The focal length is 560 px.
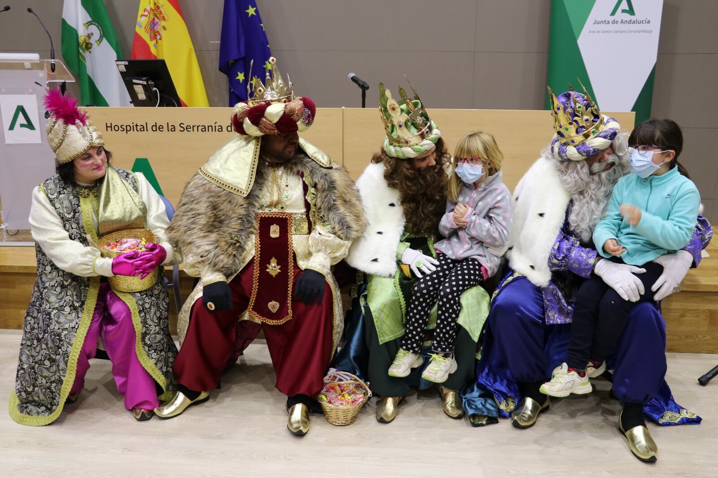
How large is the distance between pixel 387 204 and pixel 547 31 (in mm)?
3233

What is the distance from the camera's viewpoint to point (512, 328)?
247cm

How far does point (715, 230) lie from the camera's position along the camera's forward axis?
464 centimetres

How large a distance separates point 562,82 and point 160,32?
11.7ft

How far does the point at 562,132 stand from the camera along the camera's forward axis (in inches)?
98.0

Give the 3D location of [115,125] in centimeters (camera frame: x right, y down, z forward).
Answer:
(-155, -72, 359)

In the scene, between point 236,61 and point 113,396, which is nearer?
point 113,396

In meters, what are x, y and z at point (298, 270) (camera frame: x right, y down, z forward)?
(-0.28, 0.15, 2.62)

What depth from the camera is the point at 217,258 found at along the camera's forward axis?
2.52 metres

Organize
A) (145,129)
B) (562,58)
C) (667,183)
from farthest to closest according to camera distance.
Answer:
(562,58)
(145,129)
(667,183)

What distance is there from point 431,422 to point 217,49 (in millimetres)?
4164

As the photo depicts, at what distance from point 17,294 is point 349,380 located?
219 centimetres

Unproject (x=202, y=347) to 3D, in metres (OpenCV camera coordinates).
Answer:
(-0.71, 0.50, 2.57)

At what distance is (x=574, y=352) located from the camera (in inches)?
93.5

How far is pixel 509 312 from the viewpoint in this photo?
2471mm

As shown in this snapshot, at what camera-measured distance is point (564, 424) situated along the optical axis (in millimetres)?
2514

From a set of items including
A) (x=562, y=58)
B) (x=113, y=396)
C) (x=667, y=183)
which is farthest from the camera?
(x=562, y=58)

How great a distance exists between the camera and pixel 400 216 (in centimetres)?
275

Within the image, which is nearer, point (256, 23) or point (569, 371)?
point (569, 371)

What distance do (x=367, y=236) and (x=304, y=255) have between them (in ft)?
1.04

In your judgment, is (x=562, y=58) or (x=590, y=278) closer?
(x=590, y=278)

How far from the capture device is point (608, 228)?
241 cm

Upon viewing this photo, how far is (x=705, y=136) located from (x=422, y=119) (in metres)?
3.88
